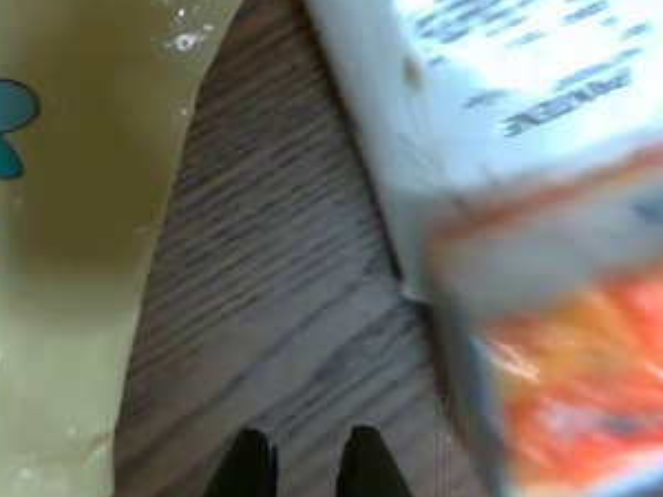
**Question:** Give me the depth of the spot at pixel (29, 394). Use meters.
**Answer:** 0.119 m.

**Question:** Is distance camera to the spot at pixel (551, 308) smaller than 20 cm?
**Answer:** Yes.

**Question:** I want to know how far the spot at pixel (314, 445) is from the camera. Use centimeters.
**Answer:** 17.3 cm.

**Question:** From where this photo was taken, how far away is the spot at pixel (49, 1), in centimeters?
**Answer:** 7.7 cm.

